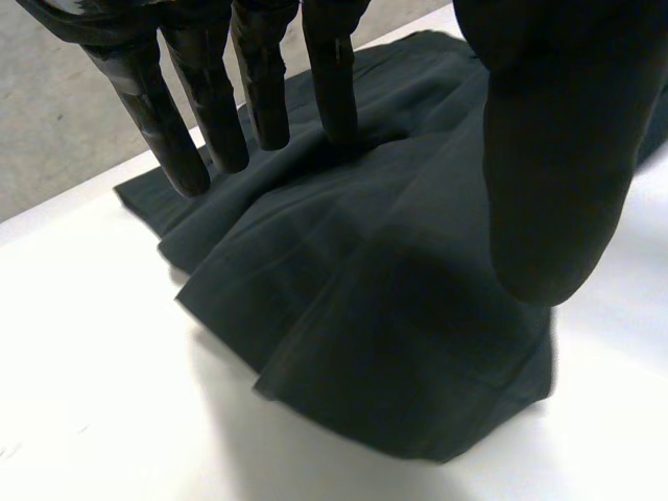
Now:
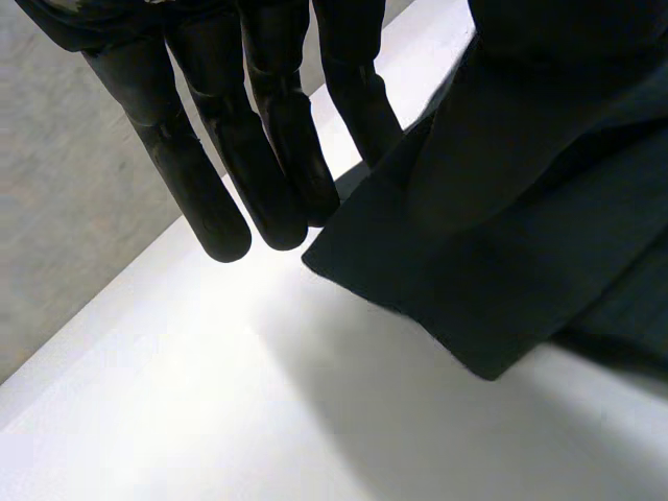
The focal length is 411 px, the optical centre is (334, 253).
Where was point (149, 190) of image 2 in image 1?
[80, 143]
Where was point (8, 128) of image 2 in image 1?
out of view
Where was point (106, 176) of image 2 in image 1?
[44, 122]
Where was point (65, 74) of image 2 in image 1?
[25, 28]
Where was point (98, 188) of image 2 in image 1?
[33, 129]
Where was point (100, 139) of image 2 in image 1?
[45, 89]
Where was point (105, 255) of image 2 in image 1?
[26, 187]
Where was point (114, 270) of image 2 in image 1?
[31, 203]
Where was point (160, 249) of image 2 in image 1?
[76, 194]
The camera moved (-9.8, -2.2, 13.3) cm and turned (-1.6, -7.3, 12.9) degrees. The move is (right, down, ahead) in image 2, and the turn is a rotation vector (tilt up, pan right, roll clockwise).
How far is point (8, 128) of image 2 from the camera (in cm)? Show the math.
In image 1: out of view, so can't triangulate
Estimated depth ≈ 47.9 cm
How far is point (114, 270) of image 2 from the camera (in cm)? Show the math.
In image 1: (31, 203)
Lens distortion: small
Corrected for the turn = (31, 203) rotated by (1.6, 7.3, -12.9) degrees = (100, 254)
Disparity in y = 254 - 270 = -16 px
Pixels from centre = 254 - 253 = 1 px
Depth = (focal length · move down - pixels from centre · move ahead) / disparity = (411 · (-2.2) - 1 · 13.3) / (-16) = (-904.2 - 13.3) / (-16) = -917.5 / (-16) = 57.3 cm
